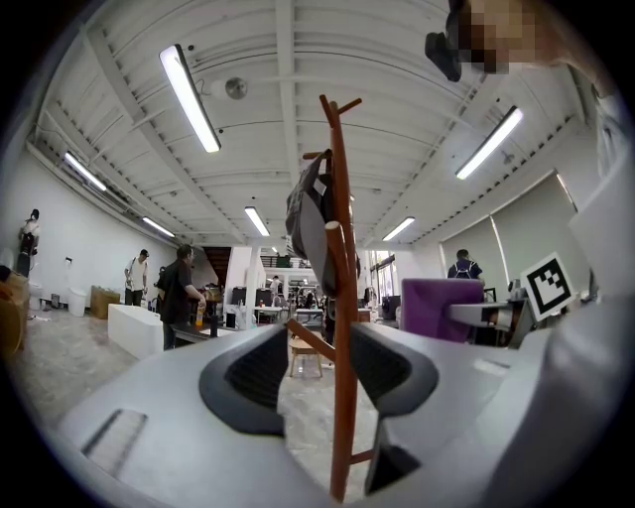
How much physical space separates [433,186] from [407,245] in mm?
2620

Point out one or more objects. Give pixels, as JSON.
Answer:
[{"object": "pole", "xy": [343, 397]}]

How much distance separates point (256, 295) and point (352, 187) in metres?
3.574

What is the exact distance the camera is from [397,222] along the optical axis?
3.320 m

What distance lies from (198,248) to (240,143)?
425.1 centimetres

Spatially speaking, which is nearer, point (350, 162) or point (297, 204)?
point (297, 204)

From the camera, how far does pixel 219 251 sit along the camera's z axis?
4254 millimetres

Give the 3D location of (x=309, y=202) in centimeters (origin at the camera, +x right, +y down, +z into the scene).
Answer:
(-1.5, -7.0, 20.4)

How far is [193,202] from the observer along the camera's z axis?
2.510 metres

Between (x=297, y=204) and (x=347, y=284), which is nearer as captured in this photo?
(x=347, y=284)

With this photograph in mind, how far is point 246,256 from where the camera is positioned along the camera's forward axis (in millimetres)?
4192

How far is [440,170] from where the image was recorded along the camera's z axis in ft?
5.833

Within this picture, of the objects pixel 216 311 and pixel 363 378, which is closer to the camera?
pixel 363 378

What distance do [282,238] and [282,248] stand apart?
30.5 centimetres

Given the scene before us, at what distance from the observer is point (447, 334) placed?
181mm

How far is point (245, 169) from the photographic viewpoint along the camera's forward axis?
75.39 inches

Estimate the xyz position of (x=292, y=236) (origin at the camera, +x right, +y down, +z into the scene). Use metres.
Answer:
(-0.045, -0.025, 0.236)

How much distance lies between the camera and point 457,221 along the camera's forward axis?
2957mm
